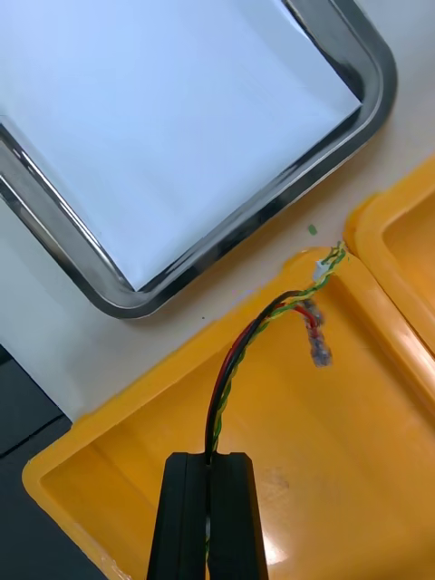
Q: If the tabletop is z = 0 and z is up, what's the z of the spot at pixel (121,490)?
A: It's 1.6 cm up.
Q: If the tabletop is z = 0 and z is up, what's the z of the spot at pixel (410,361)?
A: It's 6.7 cm up.
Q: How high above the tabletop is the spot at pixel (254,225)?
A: It's 3.2 cm up.
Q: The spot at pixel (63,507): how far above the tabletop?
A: Its height is 6.7 cm.
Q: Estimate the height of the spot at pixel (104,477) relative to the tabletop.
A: Its height is 2.1 cm.
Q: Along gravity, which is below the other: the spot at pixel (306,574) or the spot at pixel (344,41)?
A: The spot at pixel (306,574) is lower.
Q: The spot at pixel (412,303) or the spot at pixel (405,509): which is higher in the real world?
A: It's the spot at pixel (412,303).
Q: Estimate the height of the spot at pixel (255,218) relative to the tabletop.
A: Its height is 3.2 cm.
